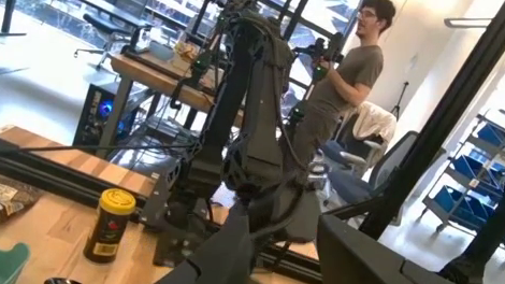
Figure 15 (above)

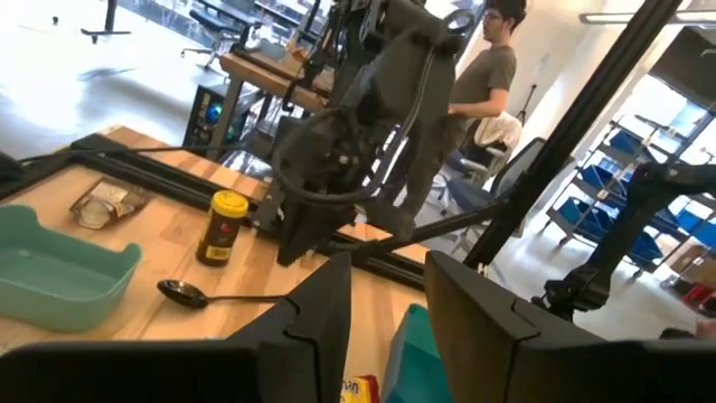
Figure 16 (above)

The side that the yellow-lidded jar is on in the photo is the left.
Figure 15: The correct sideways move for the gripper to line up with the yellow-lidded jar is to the left.
